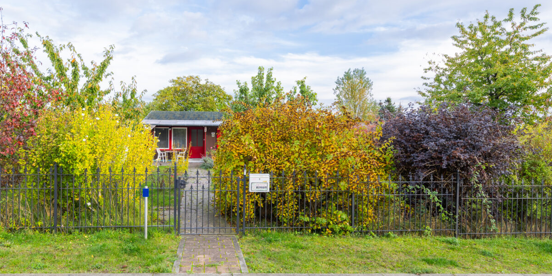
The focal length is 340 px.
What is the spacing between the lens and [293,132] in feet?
20.9

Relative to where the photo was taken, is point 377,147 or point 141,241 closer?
point 141,241

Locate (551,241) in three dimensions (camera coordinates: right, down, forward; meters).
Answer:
(4.97, 1.87, 6.22)

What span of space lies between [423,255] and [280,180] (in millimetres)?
2626

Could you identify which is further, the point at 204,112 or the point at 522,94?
the point at 204,112

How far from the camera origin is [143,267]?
4.47 metres

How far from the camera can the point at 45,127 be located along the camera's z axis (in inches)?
247

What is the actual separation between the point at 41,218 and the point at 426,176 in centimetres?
712

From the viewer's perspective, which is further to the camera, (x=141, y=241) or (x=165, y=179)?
(x=165, y=179)

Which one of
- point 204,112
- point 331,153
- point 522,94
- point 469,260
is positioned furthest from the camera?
point 204,112

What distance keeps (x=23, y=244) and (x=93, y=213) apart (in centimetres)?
125

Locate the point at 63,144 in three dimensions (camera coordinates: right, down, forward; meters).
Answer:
(-3.61, 0.11, 5.85)

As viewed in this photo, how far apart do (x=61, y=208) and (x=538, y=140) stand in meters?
9.67

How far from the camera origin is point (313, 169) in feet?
20.2

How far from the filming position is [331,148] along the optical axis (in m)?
6.19

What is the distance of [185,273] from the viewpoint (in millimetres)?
4287

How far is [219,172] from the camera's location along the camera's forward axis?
6936mm

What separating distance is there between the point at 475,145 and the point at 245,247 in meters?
4.59

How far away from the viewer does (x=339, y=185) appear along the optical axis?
6287 mm

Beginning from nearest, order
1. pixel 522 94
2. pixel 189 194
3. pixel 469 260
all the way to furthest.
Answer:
pixel 469 260 → pixel 189 194 → pixel 522 94

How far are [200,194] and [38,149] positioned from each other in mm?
4939

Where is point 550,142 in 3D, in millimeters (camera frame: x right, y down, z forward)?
(5940, 104, 7461)

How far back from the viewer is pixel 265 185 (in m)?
5.98
